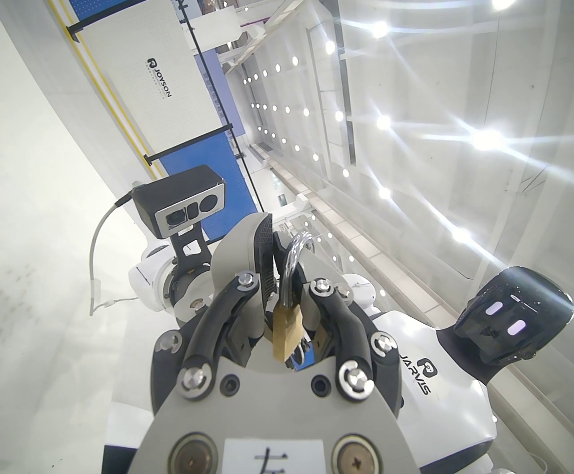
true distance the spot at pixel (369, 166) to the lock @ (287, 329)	16 ft
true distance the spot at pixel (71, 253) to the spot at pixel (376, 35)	15 ft
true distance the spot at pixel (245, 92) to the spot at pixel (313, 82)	9 ft
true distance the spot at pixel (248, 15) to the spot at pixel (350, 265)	20 ft
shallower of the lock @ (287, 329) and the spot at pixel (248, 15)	the lock @ (287, 329)
